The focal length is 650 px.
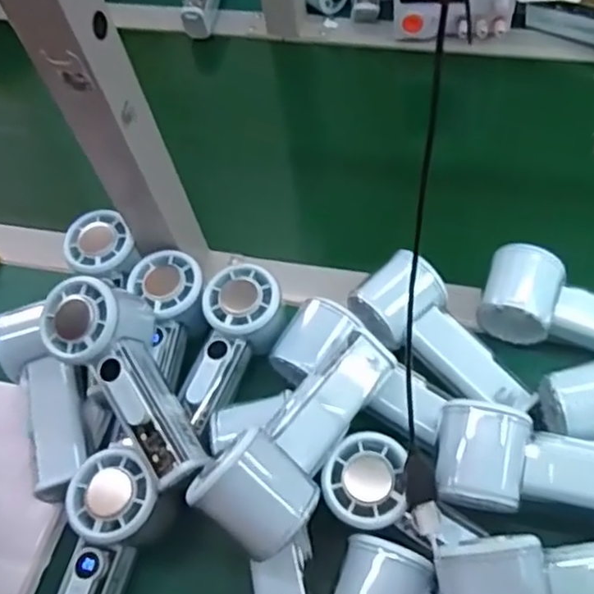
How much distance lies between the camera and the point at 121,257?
534 mm

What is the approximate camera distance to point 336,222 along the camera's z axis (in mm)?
985

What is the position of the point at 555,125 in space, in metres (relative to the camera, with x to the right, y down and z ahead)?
(0.302, -0.200, 0.729)

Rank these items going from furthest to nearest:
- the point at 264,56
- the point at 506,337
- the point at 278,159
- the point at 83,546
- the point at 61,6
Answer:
the point at 278,159 → the point at 264,56 → the point at 506,337 → the point at 83,546 → the point at 61,6

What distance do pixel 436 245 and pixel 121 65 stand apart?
54.3cm

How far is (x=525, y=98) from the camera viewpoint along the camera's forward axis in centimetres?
72.7

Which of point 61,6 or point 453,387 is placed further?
point 453,387

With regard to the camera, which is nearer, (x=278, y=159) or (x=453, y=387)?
(x=453, y=387)

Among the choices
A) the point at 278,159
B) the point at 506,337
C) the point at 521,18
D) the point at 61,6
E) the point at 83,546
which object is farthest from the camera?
the point at 278,159

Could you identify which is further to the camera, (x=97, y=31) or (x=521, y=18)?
(x=521, y=18)

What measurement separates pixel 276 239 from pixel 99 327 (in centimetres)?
60.4

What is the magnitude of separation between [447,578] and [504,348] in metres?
0.204

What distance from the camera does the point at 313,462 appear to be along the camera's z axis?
401 mm

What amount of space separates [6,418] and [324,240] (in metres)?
0.554

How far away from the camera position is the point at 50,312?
44.9cm

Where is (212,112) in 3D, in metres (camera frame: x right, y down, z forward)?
(-0.113, -0.249, 0.881)

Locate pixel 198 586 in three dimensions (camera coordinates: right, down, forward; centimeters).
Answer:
(-6.9, 20.8, 48.4)

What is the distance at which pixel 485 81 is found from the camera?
735 mm

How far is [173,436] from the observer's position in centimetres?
42.3

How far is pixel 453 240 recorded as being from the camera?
2.773ft

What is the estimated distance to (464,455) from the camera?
396mm

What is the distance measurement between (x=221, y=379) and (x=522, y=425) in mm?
210

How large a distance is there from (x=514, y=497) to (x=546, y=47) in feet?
1.681
